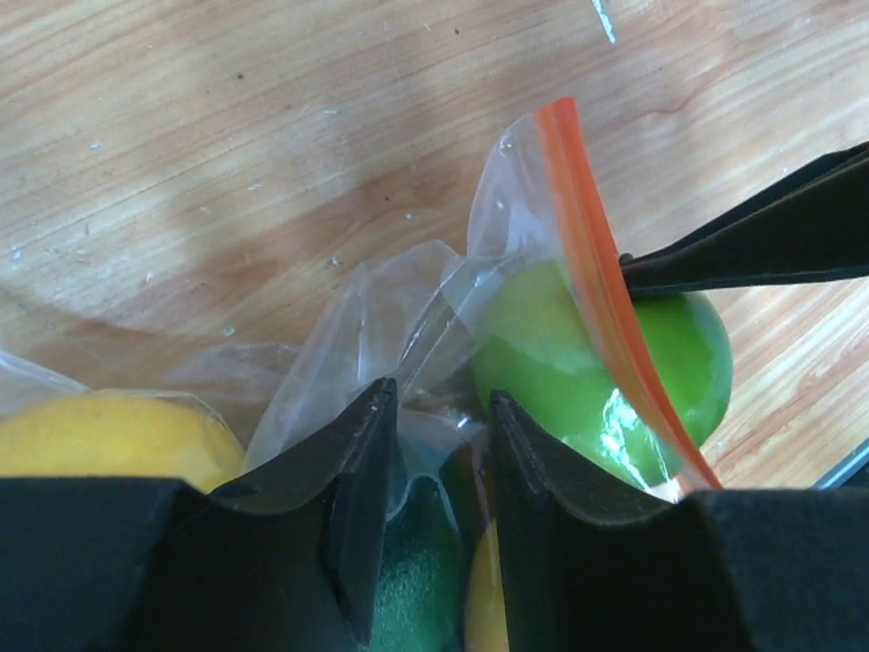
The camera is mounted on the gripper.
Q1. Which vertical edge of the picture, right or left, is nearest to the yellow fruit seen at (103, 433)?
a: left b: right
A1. a: left

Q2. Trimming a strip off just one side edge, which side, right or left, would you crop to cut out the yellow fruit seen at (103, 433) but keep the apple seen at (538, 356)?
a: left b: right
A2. a: left

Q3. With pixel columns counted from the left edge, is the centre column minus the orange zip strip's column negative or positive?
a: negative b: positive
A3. a: negative

